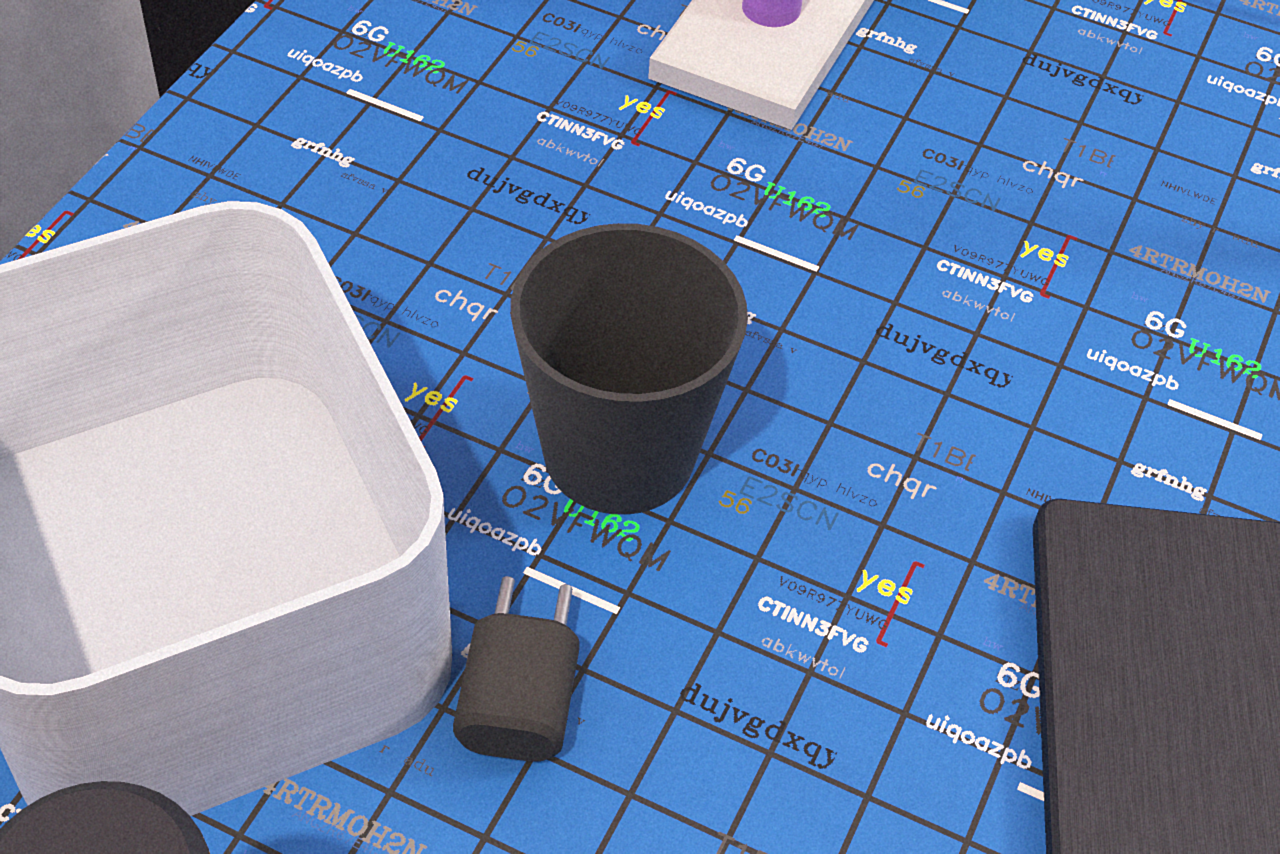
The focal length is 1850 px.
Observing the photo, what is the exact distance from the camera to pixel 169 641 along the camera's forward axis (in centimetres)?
59.0

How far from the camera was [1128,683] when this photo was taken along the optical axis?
23.16 inches

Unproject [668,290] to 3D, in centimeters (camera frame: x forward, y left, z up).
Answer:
(62.5, -1.0, 4.6)

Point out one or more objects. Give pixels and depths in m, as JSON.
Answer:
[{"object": "cup", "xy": [625, 341], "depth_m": 0.644}, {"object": "plug", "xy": [518, 682], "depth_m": 0.563}]

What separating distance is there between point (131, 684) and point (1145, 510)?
341 millimetres

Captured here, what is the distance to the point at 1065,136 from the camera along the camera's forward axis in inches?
30.02

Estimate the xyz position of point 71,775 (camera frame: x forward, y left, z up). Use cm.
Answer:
(51.6, 15.9, -9.7)

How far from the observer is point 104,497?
623 millimetres

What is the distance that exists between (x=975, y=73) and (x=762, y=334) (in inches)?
7.06

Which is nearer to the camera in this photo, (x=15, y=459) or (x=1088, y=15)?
(x=15, y=459)

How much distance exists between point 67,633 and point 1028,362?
0.352 meters

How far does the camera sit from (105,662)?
58.4 cm

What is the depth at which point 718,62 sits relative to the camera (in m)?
0.758

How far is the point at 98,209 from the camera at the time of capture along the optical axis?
2.328 feet

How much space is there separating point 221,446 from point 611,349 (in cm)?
13.9

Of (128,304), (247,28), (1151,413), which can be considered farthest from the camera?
(247,28)

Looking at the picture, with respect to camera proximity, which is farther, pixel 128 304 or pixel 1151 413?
pixel 1151 413

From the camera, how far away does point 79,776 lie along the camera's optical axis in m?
0.517
